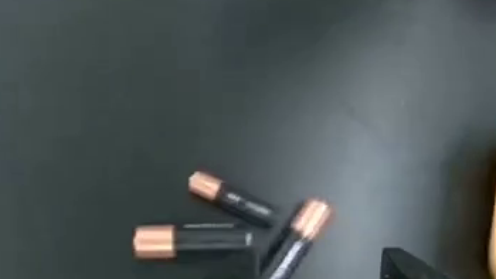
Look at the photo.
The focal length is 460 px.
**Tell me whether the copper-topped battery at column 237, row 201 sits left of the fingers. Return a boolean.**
True

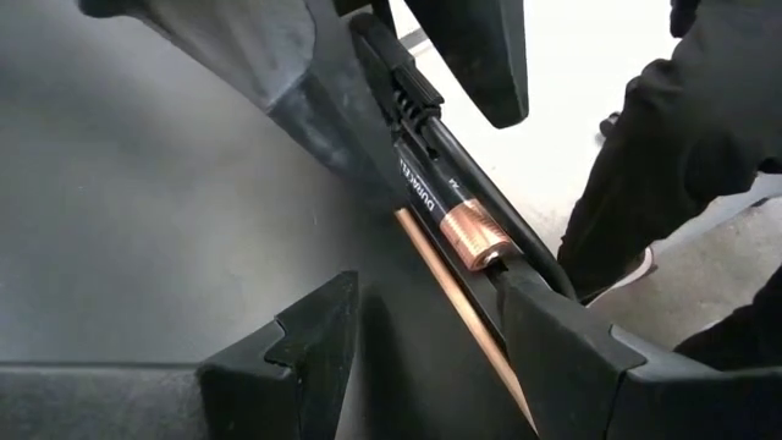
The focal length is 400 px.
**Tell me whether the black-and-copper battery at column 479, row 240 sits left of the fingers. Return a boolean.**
False

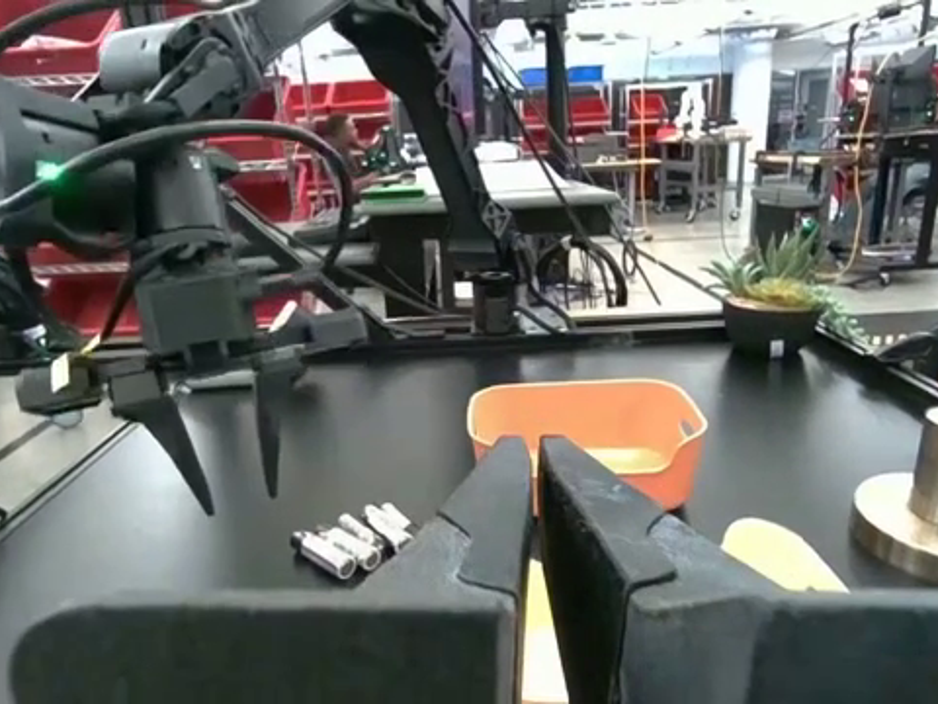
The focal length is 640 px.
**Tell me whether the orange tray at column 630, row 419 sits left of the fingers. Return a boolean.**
False

